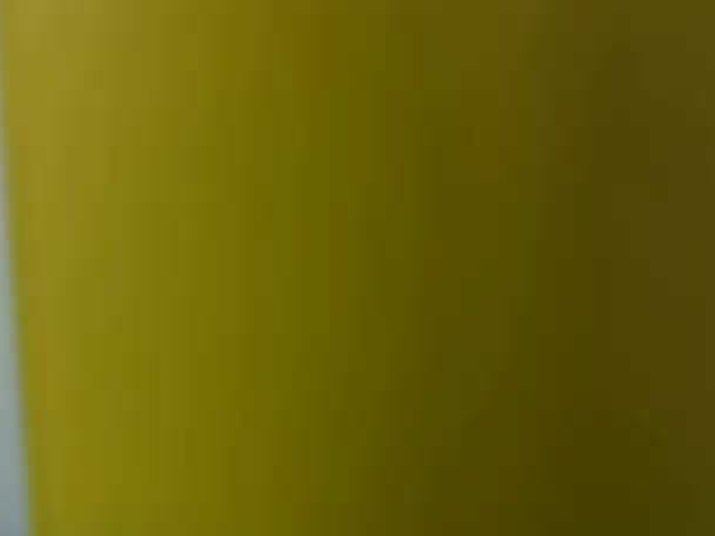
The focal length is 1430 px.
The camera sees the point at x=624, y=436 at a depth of 9.0 cm.
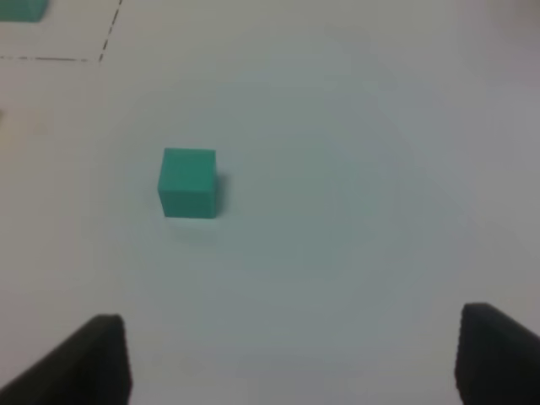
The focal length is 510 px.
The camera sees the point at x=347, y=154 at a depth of 45.1 cm.
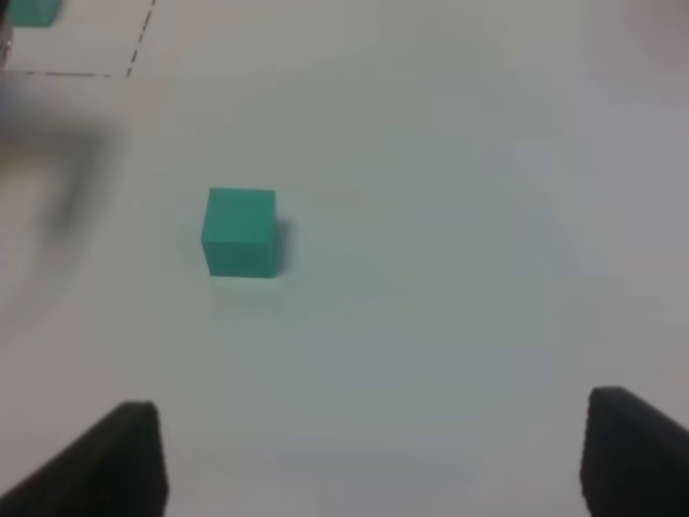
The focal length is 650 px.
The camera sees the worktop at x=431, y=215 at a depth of 44.0 cm.
